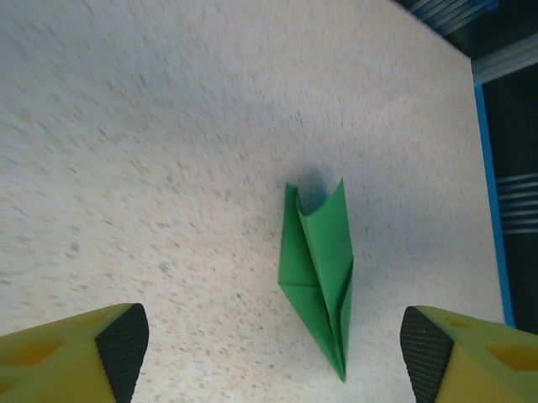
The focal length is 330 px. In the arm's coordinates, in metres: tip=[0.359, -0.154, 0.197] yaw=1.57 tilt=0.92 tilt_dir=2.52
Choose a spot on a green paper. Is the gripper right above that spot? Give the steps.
Green paper: pixel (316, 253)
Where the gripper would land: (121, 293)
Error right in the picture ≈ 0.158 m
Error up in the picture ≈ 0.034 m
Picture right, in the arm's axes = (cos(yaw), sin(yaw)) = (cos(1.57), sin(1.57)) = (0.001, 1.000)
Picture up, in the arm's axes = (-sin(yaw), cos(yaw)) = (-1.000, 0.001)
Move = error right · picture right + error up · picture up = 0.158 · (0.001, 1.000) + 0.034 · (-1.000, 0.001) = (-0.034, 0.158) m
New position = tip + move = (0.359, -0.154) + (-0.034, 0.158) = (0.325, 0.004) m
Distance to move = √((-0.034)² + 0.158²) = 0.162 m
Lined up (within 0.02 m)? 0.162 ≥ 0.02, so no
